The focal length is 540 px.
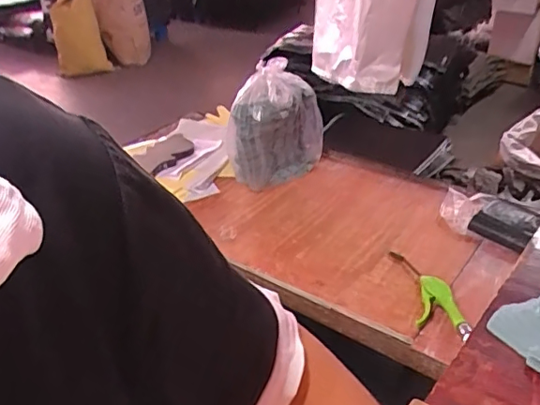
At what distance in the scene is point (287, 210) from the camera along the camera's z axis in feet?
4.06

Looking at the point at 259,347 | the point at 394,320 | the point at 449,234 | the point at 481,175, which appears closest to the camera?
the point at 259,347

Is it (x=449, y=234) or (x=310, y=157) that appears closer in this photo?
(x=449, y=234)

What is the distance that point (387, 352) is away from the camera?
84.9 centimetres

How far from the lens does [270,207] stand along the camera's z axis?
125.3cm

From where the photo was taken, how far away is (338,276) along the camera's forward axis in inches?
39.01

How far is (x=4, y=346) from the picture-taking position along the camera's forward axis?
169 mm

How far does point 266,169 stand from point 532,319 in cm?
72.9

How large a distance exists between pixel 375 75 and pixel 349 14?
10.4 cm

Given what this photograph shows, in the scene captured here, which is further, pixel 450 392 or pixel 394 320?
pixel 394 320

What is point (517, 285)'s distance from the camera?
63.5 centimetres

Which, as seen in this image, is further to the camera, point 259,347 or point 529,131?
point 529,131

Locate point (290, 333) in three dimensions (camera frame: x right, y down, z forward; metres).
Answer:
(0.013, 0.082, 0.339)

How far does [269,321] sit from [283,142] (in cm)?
95.5

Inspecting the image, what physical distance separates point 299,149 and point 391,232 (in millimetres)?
325

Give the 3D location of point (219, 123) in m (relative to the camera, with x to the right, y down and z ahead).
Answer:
(-0.144, -0.228, 1.562)

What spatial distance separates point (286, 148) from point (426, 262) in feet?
1.43

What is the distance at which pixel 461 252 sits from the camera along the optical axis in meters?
1.03

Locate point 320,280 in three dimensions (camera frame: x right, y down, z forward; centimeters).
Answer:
(9.0, 14.1, 97.5)

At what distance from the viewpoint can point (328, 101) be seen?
9.415 ft

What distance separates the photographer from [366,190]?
124.0cm

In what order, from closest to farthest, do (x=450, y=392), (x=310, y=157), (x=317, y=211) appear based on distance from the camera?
(x=450, y=392)
(x=317, y=211)
(x=310, y=157)

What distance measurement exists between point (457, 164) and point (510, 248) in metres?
1.19
